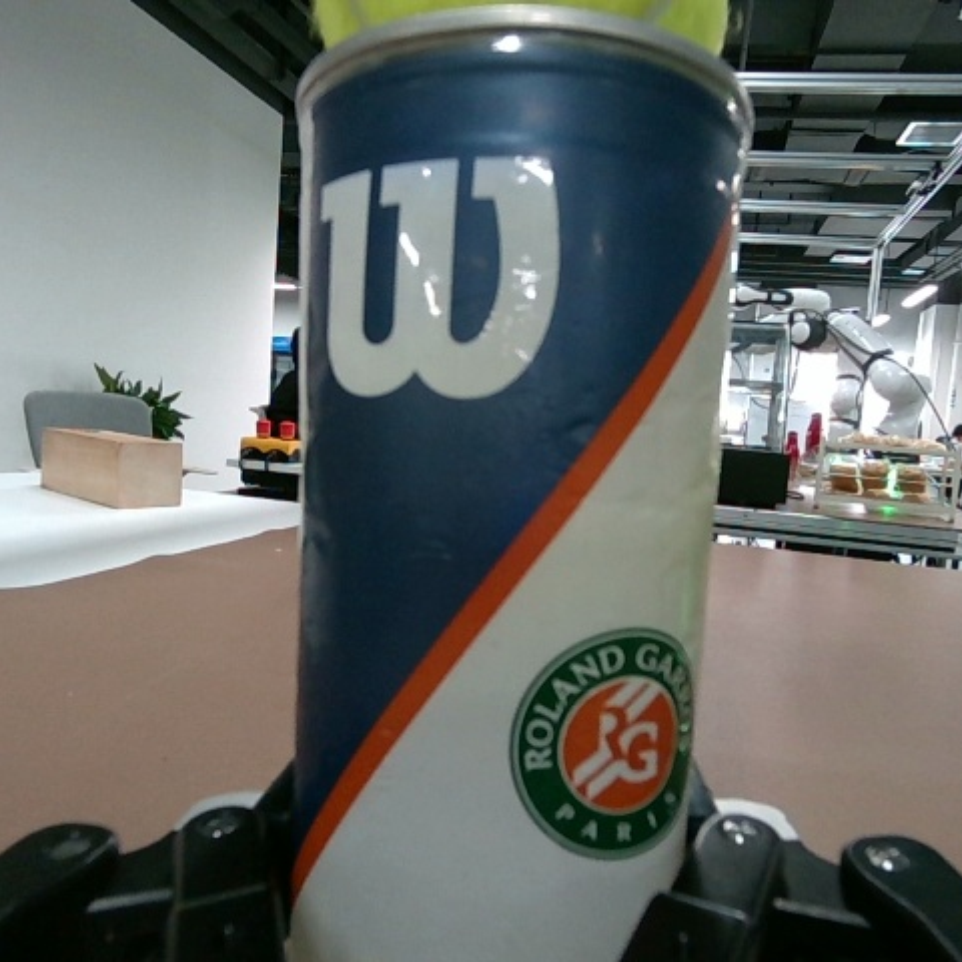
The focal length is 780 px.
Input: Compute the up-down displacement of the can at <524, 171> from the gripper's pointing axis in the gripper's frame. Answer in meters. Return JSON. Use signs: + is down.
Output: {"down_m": -0.106}
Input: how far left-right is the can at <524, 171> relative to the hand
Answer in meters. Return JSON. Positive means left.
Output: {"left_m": -0.007}
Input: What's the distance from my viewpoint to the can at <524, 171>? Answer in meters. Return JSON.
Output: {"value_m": 0.091}
